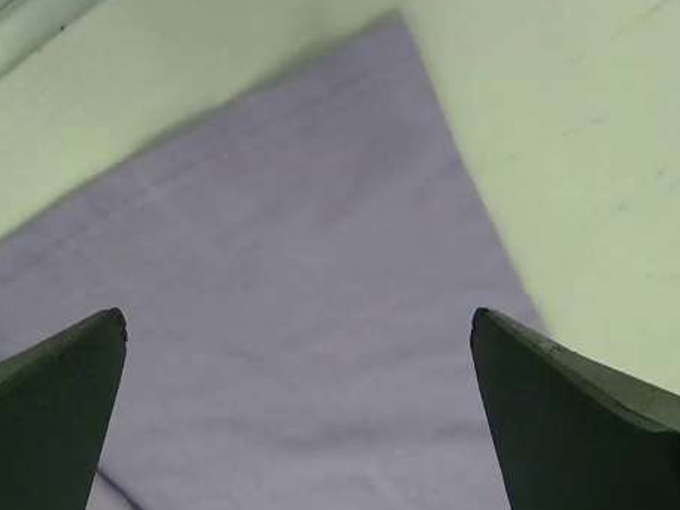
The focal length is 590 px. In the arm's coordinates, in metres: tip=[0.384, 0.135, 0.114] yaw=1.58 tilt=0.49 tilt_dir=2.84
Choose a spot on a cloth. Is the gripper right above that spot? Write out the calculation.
Cloth: pixel (297, 257)
Where the gripper would land: (258, 198)
Error right in the image ~ 0.016 m
Error up in the image ~ -0.027 m
Image right, in the arm's axes = (cos(yaw), sin(yaw)) = (cos(1.58), sin(1.58)) = (-0.009, 1.000)
Image up, in the arm's axes = (-sin(yaw), cos(yaw)) = (-1.000, -0.009)
Move = error right * image right + error up * image up = 0.016 * (-0.009, 1.000) + (-0.027) * (-1.000, -0.009) = (0.027, 0.016) m
Target = tip + move = (0.384, 0.135) + (0.027, 0.016) = (0.411, 0.151) m
Distance to move = sqrt(0.027**2 + 0.016**2) = 0.031 m
Lined up (within 0.02 m)? 0.031 >= 0.02, so no
